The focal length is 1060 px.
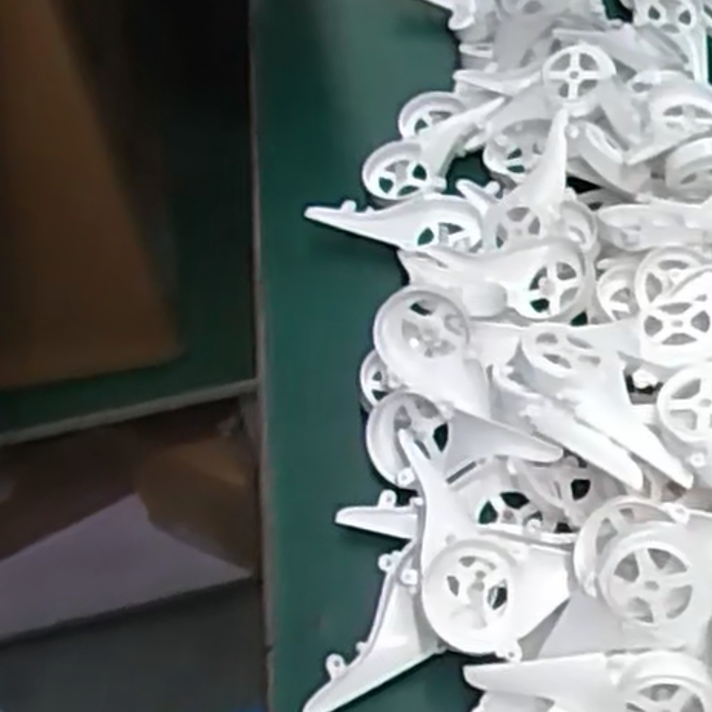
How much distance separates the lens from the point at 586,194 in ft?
1.890

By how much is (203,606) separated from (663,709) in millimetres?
889

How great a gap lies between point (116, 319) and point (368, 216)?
31.3 centimetres

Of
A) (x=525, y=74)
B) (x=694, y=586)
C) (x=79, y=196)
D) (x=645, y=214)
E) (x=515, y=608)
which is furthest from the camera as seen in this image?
(x=79, y=196)

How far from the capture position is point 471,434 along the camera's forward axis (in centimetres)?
46.4

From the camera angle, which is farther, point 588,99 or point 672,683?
point 588,99

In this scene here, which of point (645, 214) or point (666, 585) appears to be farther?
point (645, 214)

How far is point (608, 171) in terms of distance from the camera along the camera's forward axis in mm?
541

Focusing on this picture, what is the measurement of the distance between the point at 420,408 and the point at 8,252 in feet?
1.439

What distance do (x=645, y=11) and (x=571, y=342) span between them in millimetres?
326

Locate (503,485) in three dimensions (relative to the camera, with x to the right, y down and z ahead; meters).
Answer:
(0.068, 0.059, 0.484)

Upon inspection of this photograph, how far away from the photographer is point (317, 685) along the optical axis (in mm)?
439

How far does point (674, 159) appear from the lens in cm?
53.8

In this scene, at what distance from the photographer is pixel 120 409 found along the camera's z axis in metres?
0.869

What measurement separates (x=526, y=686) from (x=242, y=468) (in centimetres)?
65.1

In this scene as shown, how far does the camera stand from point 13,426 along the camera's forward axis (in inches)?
34.18

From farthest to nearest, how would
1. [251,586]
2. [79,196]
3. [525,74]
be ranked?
[251,586], [79,196], [525,74]

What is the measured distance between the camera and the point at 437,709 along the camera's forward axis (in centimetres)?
42.6

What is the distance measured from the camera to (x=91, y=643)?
121.3cm

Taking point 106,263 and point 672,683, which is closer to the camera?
point 672,683

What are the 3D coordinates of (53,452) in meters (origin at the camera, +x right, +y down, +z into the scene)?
(-0.341, 0.109, 1.257)

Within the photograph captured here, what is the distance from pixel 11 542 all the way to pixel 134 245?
1.972 feet

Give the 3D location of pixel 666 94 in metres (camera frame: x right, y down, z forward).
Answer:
(0.174, -0.147, 0.579)
